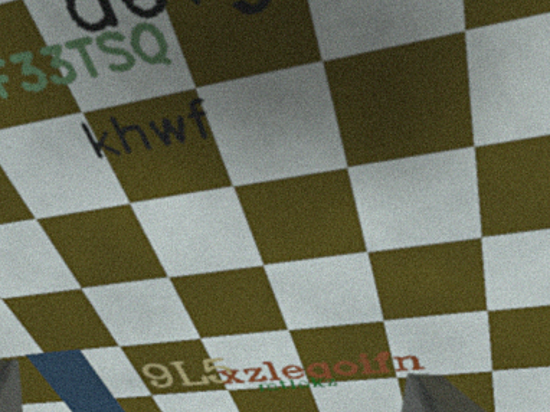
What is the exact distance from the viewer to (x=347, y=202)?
0.678ft

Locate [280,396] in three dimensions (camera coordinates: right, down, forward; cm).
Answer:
(0.2, 8.3, 28.1)

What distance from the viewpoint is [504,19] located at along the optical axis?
0.540 ft

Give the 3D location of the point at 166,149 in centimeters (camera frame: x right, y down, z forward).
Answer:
(-3.4, -1.8, 19.8)

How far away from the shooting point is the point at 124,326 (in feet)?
0.844

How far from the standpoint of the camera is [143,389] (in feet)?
0.940

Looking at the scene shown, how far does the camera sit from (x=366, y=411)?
0.928ft

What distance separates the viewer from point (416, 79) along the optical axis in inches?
6.97

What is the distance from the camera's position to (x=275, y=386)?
0.907 ft

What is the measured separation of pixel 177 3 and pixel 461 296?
5.47 inches

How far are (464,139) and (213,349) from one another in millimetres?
133

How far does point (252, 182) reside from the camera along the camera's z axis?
204 mm

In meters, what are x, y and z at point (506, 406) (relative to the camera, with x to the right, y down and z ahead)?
(0.095, 0.083, 0.272)

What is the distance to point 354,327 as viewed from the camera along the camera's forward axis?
0.809 ft
